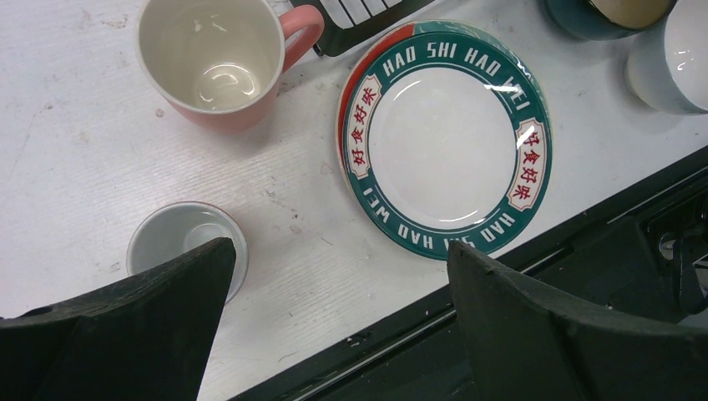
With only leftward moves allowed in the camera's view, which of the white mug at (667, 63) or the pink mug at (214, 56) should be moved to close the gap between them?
the white mug

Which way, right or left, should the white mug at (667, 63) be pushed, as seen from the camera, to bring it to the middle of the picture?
left

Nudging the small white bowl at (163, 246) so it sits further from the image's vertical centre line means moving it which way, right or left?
left

